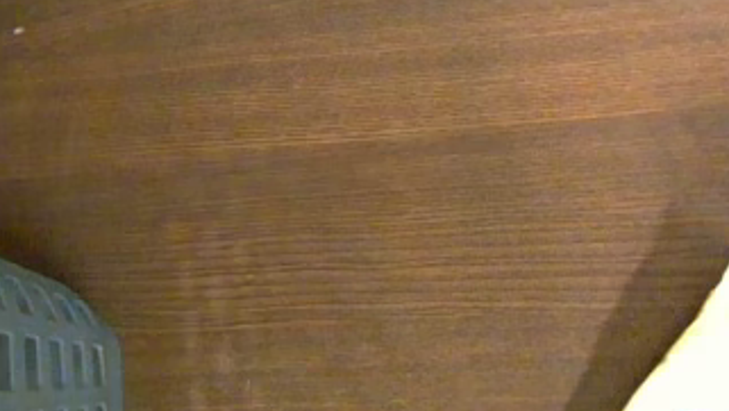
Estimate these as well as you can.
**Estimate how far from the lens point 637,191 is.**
40.8 cm, roughly.

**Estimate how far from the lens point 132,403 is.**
43.7 cm, roughly.

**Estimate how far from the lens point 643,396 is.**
36.7 cm, roughly.

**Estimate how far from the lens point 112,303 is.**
45.2 cm, roughly.

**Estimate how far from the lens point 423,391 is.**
40.7 cm, roughly.

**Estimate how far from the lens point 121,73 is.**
48.5 cm, roughly.

